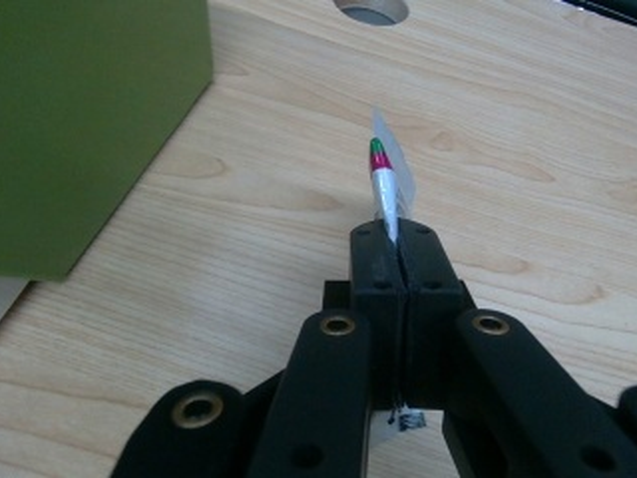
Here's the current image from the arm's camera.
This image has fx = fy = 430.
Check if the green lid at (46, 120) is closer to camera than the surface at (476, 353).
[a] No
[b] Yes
a

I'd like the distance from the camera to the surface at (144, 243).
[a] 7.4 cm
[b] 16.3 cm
b

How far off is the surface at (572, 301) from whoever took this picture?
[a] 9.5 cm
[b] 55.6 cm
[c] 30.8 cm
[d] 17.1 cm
d

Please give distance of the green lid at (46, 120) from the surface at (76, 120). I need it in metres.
0.012 m

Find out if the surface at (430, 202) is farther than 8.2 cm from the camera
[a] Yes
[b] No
a

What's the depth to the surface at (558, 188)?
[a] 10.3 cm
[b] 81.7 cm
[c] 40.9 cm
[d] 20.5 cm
d

